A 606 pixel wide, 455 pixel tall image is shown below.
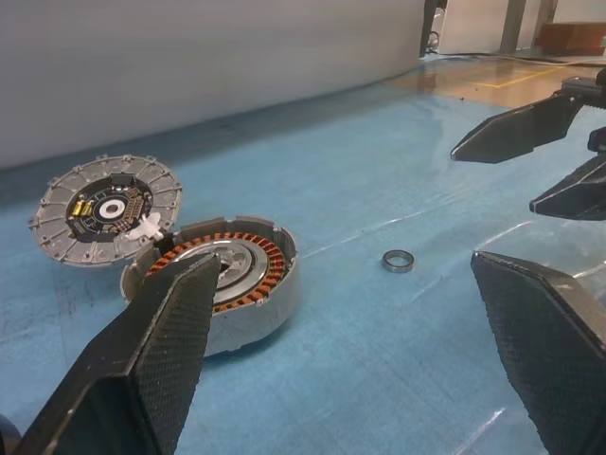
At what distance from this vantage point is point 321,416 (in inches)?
6.05

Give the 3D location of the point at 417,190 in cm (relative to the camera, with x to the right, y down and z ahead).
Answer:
(10.2, -3.8, 33.4)

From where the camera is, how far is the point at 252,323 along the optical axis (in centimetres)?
17.3

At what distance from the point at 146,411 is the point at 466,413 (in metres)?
0.135

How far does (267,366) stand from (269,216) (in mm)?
156

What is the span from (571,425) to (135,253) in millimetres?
214

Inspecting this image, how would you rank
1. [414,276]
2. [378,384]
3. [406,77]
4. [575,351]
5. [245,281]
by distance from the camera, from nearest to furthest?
[575,351], [378,384], [245,281], [414,276], [406,77]

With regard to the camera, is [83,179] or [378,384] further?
[83,179]

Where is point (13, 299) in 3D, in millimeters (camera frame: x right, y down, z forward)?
(-195, 45, 244)

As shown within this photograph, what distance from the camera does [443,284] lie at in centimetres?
21.9

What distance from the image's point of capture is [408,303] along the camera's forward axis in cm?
20.8

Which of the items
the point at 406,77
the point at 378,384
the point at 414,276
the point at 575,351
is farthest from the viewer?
the point at 406,77

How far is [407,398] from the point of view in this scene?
15.7 cm

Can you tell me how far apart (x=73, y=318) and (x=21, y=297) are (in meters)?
0.056

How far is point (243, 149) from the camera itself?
1.558 ft

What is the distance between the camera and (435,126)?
49.6 cm

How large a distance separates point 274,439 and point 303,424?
0.043ft

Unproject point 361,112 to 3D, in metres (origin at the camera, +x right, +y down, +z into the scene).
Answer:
(0.092, -0.194, 0.594)

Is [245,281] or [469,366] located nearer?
[469,366]

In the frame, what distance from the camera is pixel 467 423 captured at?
0.479 ft

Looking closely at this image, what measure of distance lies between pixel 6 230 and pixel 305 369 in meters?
0.323

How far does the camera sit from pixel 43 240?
0.221 m

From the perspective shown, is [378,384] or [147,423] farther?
[378,384]
